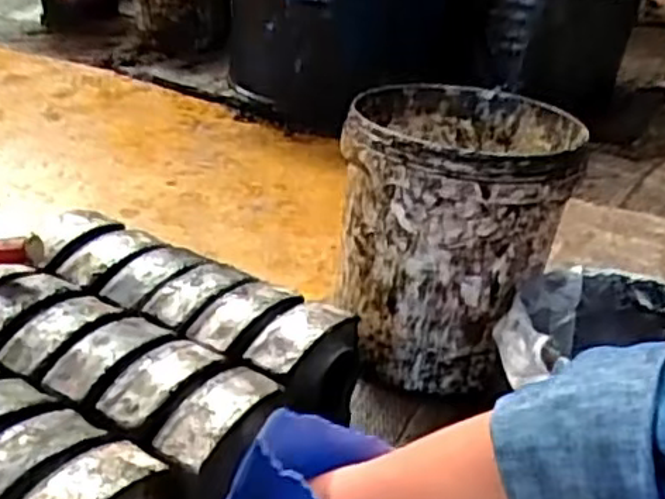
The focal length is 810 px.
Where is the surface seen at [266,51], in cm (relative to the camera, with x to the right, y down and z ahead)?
(-14.1, -41.3, 175.1)

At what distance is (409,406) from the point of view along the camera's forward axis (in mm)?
1055

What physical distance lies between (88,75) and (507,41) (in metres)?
0.947

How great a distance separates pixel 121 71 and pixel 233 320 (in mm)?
1237

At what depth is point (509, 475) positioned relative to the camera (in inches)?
12.86

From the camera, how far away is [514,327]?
2.999 feet

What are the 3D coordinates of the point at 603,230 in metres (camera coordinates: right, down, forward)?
(0.479, -0.030, 1.492)

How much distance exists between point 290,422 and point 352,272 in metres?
0.622

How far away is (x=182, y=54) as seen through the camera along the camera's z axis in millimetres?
2038

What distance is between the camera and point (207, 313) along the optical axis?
0.918 meters

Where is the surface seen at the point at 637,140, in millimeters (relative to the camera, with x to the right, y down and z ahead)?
(631, -222, 1773)

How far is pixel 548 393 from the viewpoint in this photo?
0.331 metres

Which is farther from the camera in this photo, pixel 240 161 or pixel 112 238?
pixel 240 161

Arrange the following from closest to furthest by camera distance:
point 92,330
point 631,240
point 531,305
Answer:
point 92,330, point 531,305, point 631,240

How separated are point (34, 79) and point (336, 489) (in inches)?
68.13

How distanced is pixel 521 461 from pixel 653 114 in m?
1.711

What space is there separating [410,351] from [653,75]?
4.194ft

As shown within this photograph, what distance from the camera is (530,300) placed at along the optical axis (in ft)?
3.292

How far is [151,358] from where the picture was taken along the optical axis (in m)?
0.825

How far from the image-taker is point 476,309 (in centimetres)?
100.4

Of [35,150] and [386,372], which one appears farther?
[35,150]

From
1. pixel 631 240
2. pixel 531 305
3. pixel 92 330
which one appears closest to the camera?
pixel 92 330

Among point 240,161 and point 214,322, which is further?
point 240,161
